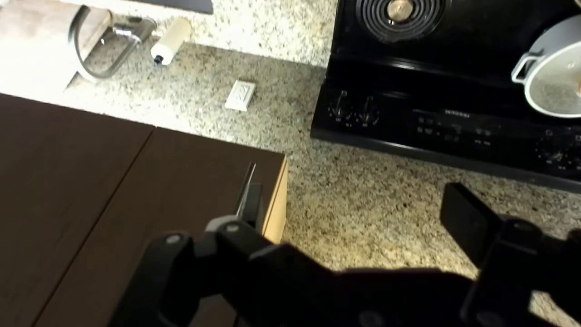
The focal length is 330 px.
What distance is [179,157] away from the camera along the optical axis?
1.970ft

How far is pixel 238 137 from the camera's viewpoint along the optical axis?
1.032 m

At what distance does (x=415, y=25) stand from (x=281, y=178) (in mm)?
649

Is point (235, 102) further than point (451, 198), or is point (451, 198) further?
point (235, 102)

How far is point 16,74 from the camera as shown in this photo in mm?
1111

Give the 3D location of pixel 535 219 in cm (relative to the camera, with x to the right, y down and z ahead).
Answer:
(65.1, 14.8, 89.6)

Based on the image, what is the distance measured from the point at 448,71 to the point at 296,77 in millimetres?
483

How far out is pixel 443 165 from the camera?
941 mm

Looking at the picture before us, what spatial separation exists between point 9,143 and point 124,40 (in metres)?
0.752

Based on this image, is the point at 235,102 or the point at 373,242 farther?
the point at 235,102

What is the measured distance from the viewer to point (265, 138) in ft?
3.379

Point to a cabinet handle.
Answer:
[247,188]

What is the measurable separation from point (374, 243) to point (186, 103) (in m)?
0.733

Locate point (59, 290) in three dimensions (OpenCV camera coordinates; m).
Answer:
(-0.326, 0.176, 0.465)

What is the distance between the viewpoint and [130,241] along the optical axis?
50.9 centimetres

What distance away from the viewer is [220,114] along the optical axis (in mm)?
1078

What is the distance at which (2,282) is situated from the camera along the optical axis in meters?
0.468

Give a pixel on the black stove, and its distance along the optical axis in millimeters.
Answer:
(408, 68), 1029 millimeters

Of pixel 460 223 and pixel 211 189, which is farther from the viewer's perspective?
pixel 211 189
